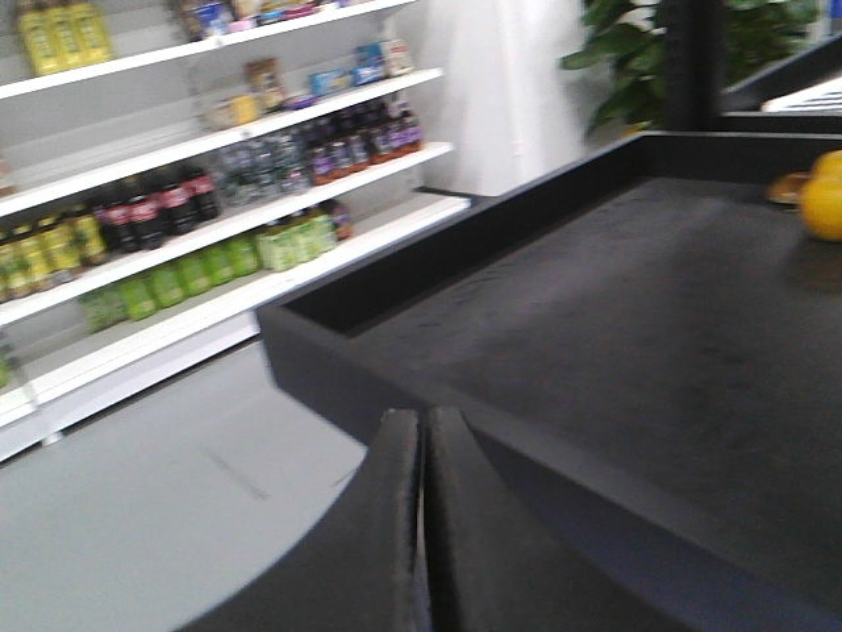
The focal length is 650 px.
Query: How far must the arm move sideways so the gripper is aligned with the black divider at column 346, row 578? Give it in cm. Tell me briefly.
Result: Roughly 0.8 centimetres to the left for the black divider at column 346, row 578.
